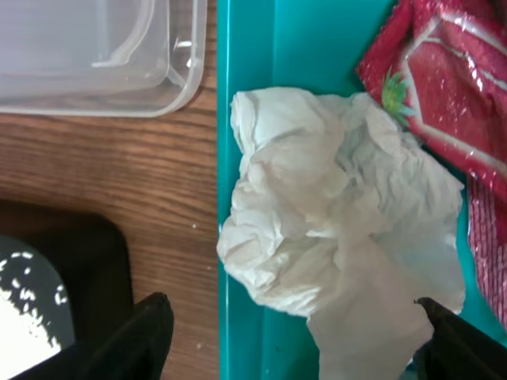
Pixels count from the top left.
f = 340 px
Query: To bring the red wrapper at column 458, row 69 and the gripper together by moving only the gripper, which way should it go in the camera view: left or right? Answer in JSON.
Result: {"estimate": "right"}
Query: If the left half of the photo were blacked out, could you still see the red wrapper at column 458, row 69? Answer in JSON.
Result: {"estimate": "yes"}
